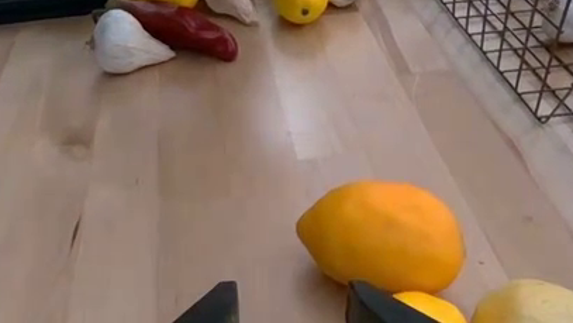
Distance of the orange fruit at (380, 234) from the gripper fingertips? Roughly is fine. Tell me briefly.
Answer:
Distance from the fingertips to the orange fruit at (380, 234): 11cm.
